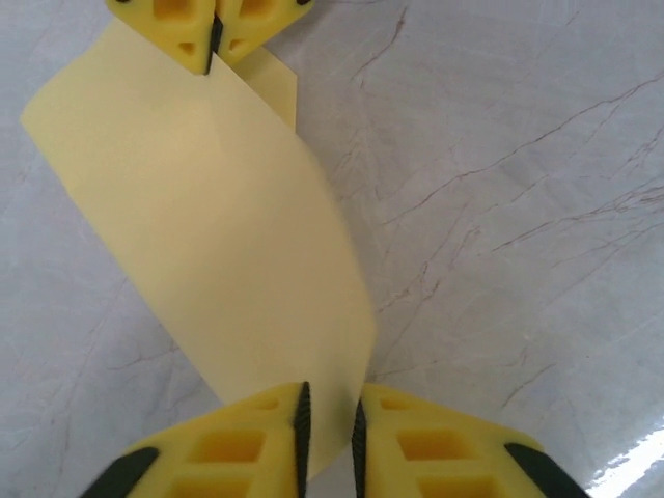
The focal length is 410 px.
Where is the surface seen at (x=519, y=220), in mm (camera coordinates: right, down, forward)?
(55, -9, 116)

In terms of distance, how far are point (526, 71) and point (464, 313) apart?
74mm

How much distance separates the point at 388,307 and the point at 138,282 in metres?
0.10

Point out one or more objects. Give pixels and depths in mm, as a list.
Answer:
- sheet (209, 208): 146 mm

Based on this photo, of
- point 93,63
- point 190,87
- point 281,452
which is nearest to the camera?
point 281,452

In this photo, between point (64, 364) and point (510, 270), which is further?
point (64, 364)

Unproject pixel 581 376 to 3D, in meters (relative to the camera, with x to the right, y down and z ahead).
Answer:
(0.067, 0.033, 0.105)

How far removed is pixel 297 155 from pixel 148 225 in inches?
2.52

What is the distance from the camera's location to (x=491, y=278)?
11.6cm

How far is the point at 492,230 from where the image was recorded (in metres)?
0.12

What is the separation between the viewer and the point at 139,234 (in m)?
0.16

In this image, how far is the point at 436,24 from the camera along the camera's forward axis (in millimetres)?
131

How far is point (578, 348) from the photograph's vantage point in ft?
0.35

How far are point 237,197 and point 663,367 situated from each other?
13.1 centimetres

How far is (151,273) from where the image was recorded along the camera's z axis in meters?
0.15

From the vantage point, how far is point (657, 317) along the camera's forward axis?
0.10m

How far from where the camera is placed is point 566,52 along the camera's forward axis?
0.12 m

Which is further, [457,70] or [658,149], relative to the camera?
[457,70]
